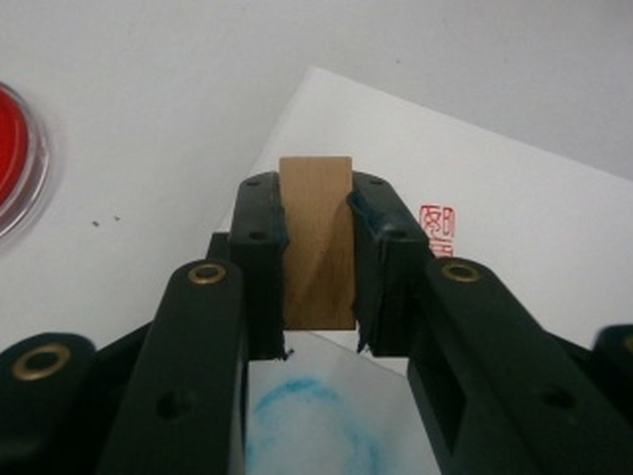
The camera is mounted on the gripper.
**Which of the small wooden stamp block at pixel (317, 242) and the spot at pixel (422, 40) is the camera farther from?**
the spot at pixel (422, 40)

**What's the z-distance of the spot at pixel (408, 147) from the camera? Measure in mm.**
177 millimeters

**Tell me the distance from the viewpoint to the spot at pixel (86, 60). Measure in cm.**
19.2 centimeters

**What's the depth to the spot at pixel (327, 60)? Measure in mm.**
189 millimeters

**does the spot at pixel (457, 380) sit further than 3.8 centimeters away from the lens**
yep

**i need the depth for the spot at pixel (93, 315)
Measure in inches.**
6.3 inches

